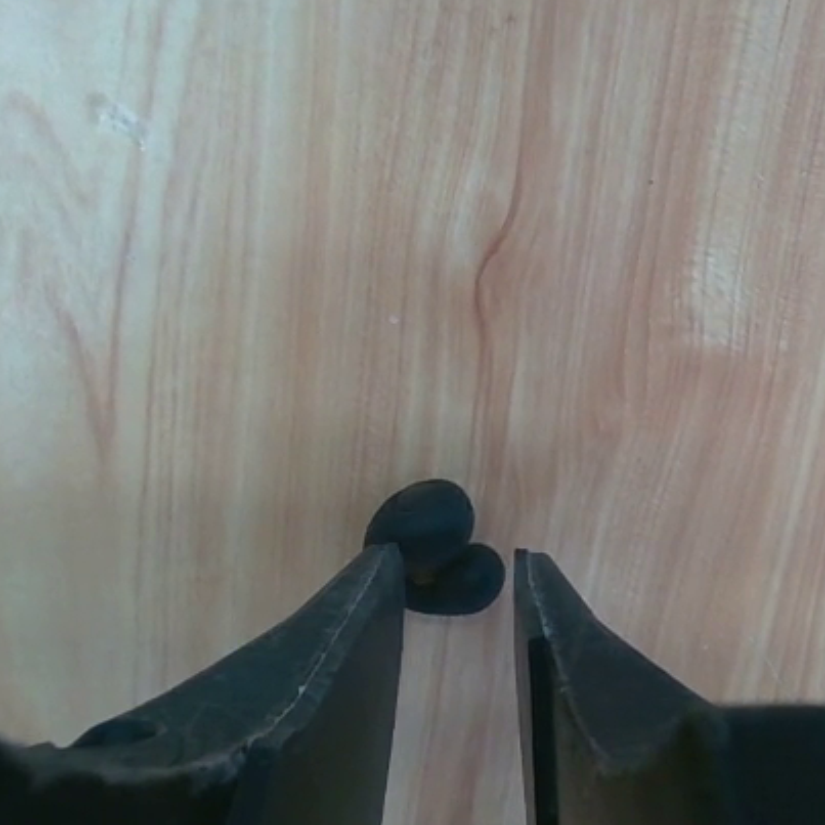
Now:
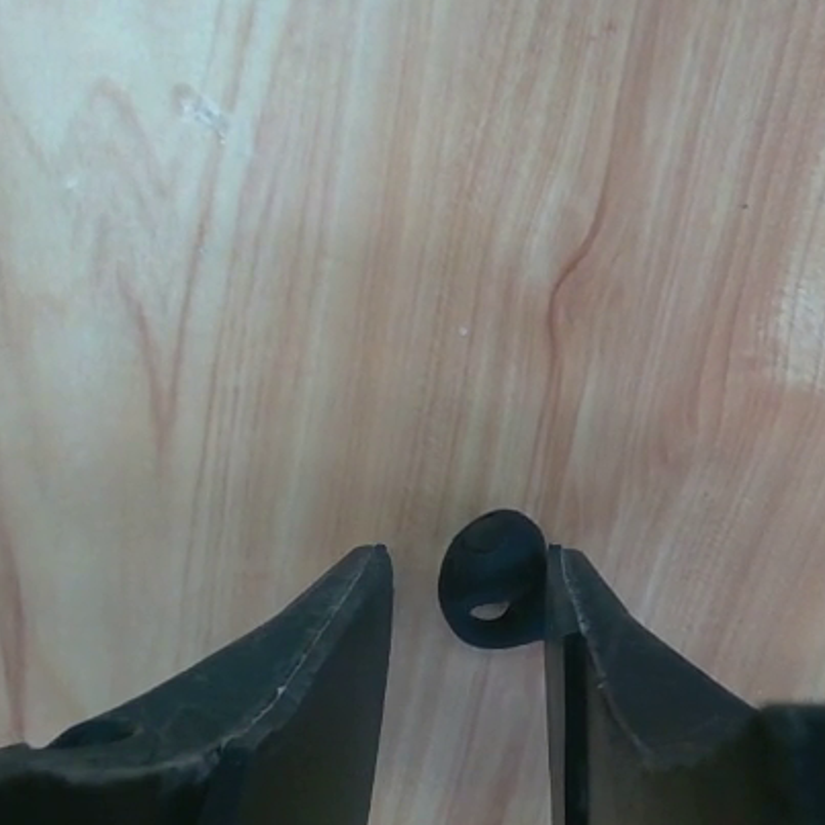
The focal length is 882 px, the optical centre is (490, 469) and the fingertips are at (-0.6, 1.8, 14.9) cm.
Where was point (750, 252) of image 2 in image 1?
[659, 226]
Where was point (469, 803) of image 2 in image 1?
[439, 784]
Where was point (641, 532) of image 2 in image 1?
[581, 501]
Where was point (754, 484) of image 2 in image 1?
[682, 446]
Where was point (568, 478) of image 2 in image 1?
[507, 455]
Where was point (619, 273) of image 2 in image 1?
[539, 253]
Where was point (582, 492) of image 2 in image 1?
[522, 467]
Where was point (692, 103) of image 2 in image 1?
[594, 86]
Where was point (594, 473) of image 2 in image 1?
[532, 449]
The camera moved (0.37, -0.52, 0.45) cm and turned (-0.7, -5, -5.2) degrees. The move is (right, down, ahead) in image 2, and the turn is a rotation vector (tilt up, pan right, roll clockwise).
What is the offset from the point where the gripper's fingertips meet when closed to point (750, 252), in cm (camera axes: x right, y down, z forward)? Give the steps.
Match in image 1: (659, 226)
Lens distortion: small
Without the rotation = (659, 226) rotated by (0.7, 5, 5.2) degrees = (764, 229)
Parallax in y = 229 − 252 = -23 px
Pixels from centre = 229 − 469 = -240 px
Depth = (focal length × move down − pixels from centre × move ahead) / parallax = (882 × (-0.52) − (-240) × 0.45) / (-23) = (-458.64 − (-108)) / (-23) = -350.64 / (-23) = 15.2 cm
Right of the camera = (x − centre x) × depth / focal length = (750 − 490) × 15.2 / 882 = 4.5 cm
Down from the camera = (y − centre y) × depth / focal length = (252 − 469) × 15.2 / 882 = -3.7 cm
From the fingertips = (right, down, depth) − fingertips = (4.5, -3.7, 15.2) − (-0.6, 1.8, 14.9) = (5.1, -5.5, 0.3) cm
Would closing now pinch that exact spot? no
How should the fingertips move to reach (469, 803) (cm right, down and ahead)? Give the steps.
Match in image 1: (439, 784)
Lens distortion: small
Without the rotation = (439, 784) rotated by (0.7, 5, 5.2) degrees = (488, 769)
Parallax in y = 769 − 803 = -34 px
Pixels from centre = 769 − 469 = 300 px
Depth = (focal length × move down − pixels from centre × move ahead) / parallax = (882 × (-0.52) − 300 × 0.45) / (-34) = (-458.64 − 135) / (-34) = -593.64 / (-34) = 17.5 cm
Right of the camera = (x − centre x) × depth / focal length = (469 − 490) × 17.5 / 882 = -0.4 cm
Down from the camera = (y − centre y) × depth / focal length = (803 − 469) × 17.5 / 882 = 6.6 cm
From the fingertips = (right, down, depth) − fingertips = (-0.4, 6.6, 17.5) − (-0.6, 1.8, 14.9) = (0.2, 4.8, 2.6) cm
Would closing now pinch that exact spot? no
